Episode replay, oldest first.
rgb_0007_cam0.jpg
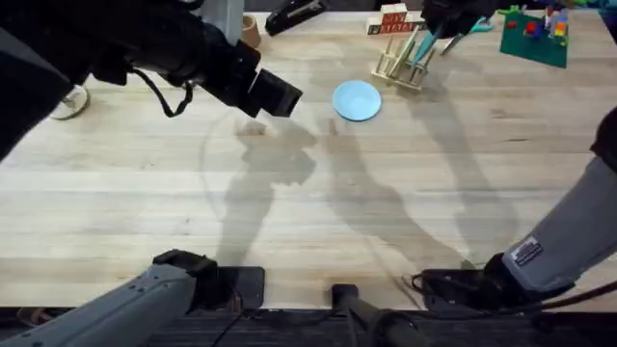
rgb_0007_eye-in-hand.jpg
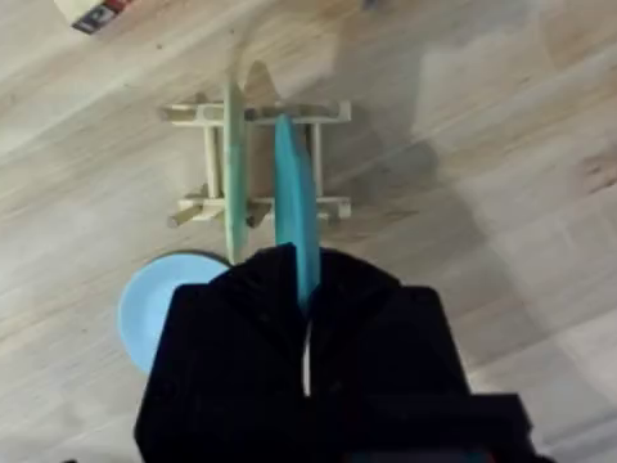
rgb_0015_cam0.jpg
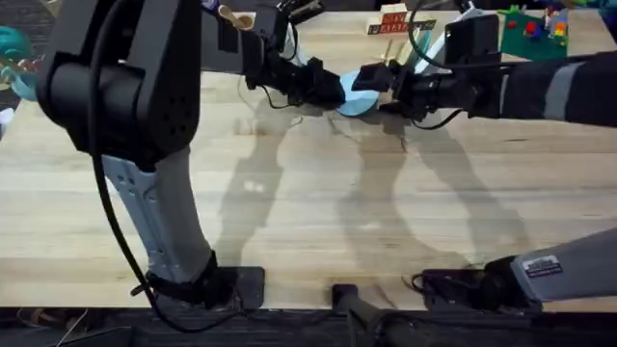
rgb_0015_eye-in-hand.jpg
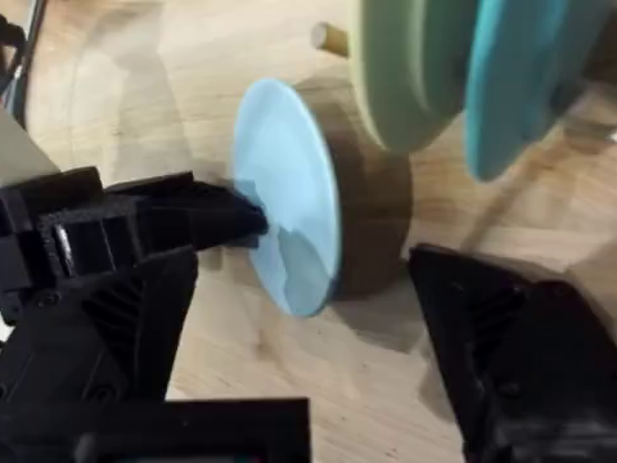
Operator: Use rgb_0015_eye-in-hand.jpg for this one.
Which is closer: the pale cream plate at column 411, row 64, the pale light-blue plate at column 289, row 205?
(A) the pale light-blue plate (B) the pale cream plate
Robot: B
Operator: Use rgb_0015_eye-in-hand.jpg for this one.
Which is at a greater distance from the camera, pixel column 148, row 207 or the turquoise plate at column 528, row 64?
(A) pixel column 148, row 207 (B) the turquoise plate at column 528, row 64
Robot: A
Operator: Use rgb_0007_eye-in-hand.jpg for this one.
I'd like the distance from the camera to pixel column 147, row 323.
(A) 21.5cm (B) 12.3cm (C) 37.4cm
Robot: C
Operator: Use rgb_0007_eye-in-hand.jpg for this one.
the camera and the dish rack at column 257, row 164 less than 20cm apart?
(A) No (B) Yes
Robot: A
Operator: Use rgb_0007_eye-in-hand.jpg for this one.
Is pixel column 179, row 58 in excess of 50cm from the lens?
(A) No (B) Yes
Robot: A
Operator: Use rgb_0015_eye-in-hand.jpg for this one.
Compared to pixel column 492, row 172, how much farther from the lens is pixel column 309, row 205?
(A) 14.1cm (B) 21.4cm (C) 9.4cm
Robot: C
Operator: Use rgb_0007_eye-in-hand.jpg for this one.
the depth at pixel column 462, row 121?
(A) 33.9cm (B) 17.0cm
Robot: A
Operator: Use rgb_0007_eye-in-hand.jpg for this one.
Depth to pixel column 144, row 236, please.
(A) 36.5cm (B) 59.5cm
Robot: A
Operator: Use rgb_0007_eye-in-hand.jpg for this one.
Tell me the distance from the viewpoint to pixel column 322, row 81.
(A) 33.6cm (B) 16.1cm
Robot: A
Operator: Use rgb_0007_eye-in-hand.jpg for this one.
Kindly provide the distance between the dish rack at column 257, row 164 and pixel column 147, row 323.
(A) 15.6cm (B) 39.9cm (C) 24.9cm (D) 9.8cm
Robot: A
